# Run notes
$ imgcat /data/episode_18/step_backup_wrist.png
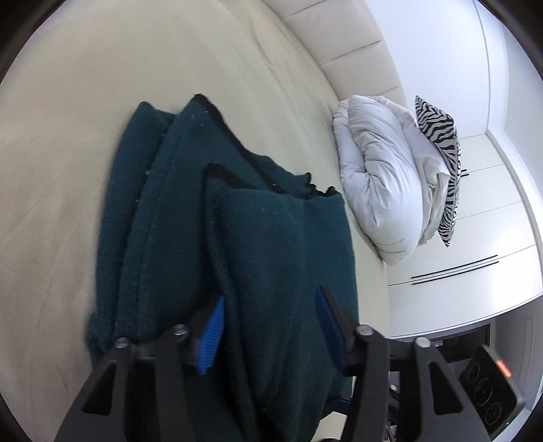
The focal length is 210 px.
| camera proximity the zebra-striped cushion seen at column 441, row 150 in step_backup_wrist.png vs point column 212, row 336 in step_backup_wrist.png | point column 212, row 336 in step_backup_wrist.png |
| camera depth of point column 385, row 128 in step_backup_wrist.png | 20.6 inches |
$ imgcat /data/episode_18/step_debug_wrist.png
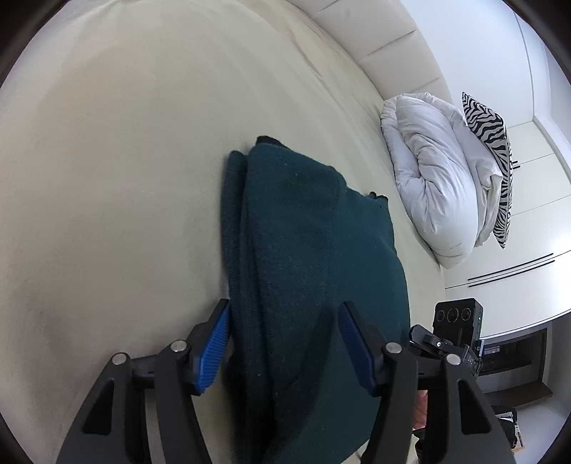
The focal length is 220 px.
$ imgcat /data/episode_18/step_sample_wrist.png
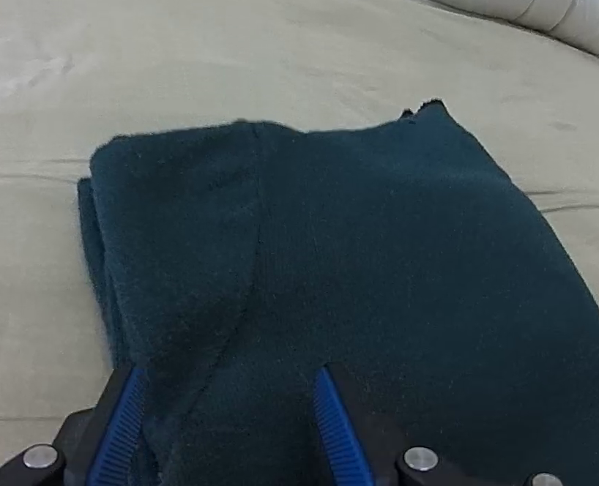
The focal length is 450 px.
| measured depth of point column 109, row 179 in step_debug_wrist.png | 3.0 inches |
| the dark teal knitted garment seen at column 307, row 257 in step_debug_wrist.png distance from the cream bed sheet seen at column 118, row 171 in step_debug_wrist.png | 4.5 inches |
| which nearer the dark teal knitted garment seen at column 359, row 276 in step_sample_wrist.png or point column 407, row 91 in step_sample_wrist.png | the dark teal knitted garment seen at column 359, row 276 in step_sample_wrist.png |
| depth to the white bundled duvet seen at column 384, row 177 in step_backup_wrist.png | 19.4 inches |
